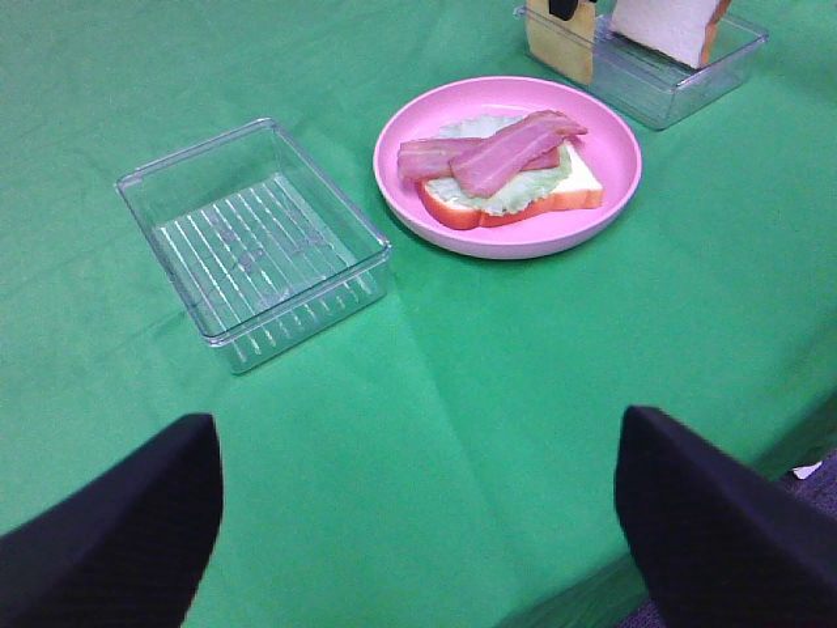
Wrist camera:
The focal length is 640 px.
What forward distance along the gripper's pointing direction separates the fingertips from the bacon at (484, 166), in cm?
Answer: Something like 39.4cm.
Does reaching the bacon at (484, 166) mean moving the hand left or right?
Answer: right
